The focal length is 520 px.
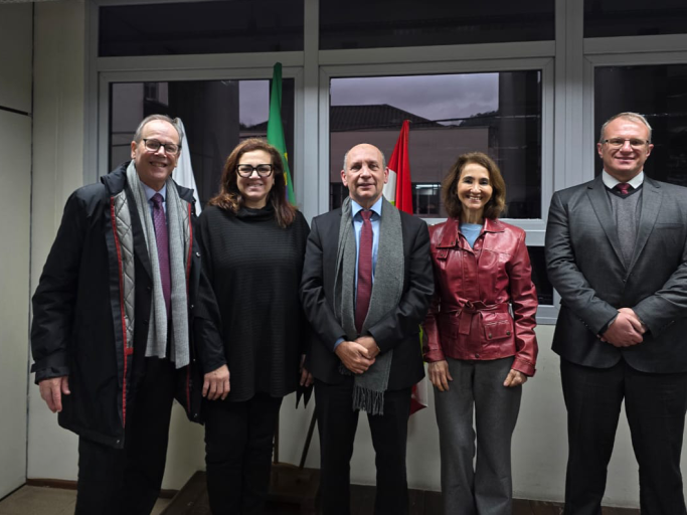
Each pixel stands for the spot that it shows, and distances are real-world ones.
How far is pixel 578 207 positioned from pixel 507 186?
0.77 m

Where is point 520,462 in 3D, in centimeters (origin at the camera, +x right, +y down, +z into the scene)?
(92, 107, 273)

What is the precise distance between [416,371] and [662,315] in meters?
0.90

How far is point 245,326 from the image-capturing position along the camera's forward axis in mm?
1974

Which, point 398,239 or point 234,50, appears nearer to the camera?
point 398,239

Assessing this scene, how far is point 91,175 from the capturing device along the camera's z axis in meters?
2.96

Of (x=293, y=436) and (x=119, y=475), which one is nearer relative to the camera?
(x=119, y=475)

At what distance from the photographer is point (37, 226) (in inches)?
115

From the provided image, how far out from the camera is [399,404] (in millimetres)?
1995

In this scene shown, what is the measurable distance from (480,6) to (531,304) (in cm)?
171

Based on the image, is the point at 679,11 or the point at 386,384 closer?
the point at 386,384

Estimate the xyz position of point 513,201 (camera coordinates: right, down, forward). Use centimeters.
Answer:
(91, -30, 280)

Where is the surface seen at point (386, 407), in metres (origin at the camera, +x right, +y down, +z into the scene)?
(0.16, 0.57, 1.98)

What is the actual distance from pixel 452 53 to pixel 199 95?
1.42 m

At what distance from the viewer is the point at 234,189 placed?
2097 mm

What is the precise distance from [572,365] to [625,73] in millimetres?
1619

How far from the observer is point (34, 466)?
2.92 meters

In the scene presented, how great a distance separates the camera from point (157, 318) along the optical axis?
1857 mm

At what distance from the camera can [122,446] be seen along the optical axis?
1779 mm

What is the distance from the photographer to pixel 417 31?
9.30ft

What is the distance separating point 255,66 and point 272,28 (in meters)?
0.24
